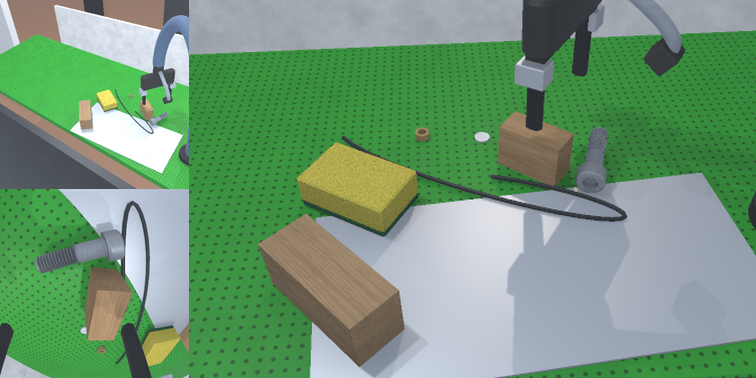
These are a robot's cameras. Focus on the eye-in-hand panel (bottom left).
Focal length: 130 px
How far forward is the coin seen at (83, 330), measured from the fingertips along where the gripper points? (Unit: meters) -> 0.063 meters.
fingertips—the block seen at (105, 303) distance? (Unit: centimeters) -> 4.5 centimeters.
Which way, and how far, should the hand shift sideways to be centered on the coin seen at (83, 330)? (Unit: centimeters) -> Right by 2.3 centimeters.
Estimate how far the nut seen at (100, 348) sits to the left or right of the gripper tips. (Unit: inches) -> Right by 2.3 inches.
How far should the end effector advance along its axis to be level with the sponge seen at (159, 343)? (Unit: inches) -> 1.0 inches.
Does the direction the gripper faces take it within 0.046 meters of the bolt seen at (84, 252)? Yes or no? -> No.
